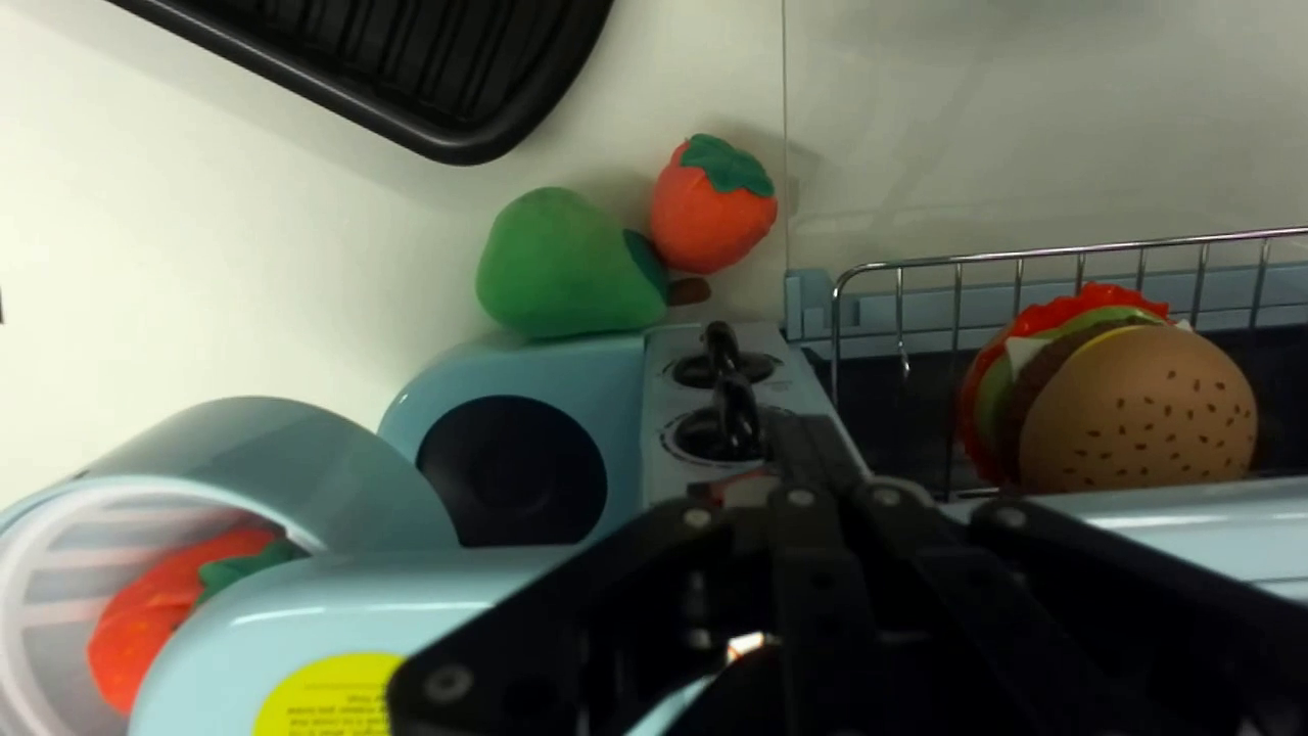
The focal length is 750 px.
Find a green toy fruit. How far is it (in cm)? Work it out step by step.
Location: (569, 272)
Edges: (480, 262), (659, 262)
Size in the image = 659 - 480 = 179 px
Physical size ≈ 7.5 cm
Distance from the camera = focal length · physical size / size in the image = 750 · 7.5 / 179 = 31.4 cm
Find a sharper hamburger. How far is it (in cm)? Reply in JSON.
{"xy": [1106, 402], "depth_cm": 21.3}
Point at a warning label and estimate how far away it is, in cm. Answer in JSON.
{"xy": [329, 701], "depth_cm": 17.2}
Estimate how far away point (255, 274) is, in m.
0.36
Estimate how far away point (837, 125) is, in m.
0.33
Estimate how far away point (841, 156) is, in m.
0.33
